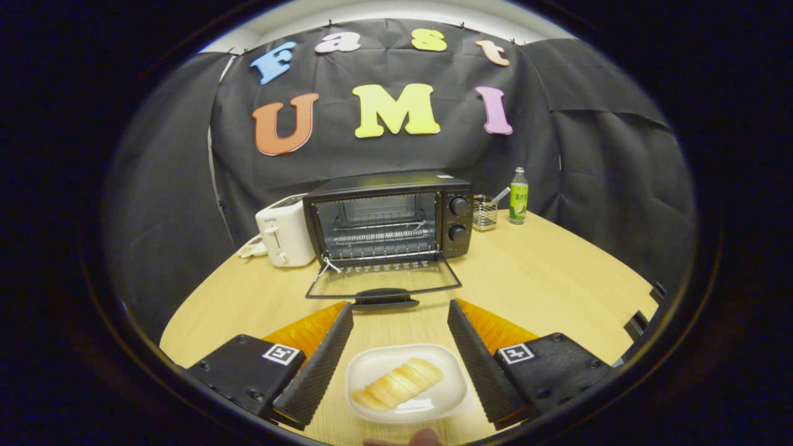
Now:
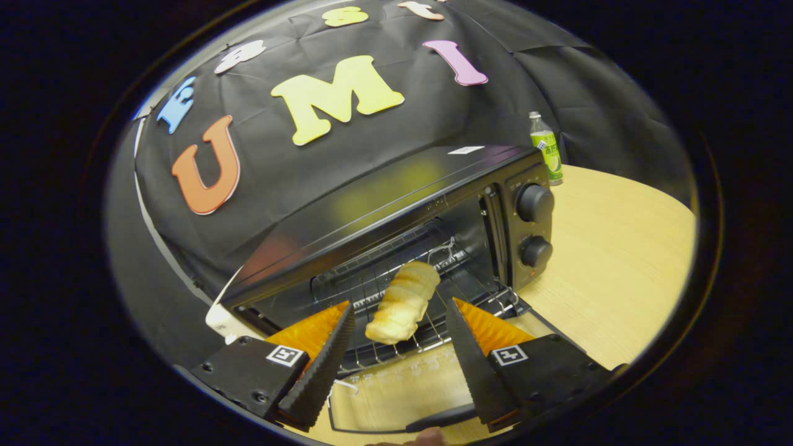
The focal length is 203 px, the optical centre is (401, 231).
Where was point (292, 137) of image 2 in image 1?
[355, 129]
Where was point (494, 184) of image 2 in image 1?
[441, 190]
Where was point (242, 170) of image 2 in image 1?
[311, 137]
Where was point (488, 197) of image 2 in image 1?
[438, 196]
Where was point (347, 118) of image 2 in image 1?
[396, 130]
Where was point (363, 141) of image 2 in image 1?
[400, 151]
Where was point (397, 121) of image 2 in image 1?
[428, 145]
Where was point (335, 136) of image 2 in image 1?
[383, 140]
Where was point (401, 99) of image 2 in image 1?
[438, 130]
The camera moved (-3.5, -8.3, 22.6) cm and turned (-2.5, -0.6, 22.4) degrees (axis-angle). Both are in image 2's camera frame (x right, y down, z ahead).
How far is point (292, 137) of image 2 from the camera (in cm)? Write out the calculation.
Match in image 1: (355, 129)
Lens distortion: too large to triangulate
Depth ≈ 43.9 cm
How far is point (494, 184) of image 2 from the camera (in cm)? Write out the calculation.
Match in image 1: (441, 190)
Lens distortion: too large to triangulate
Depth ≈ 13.1 cm
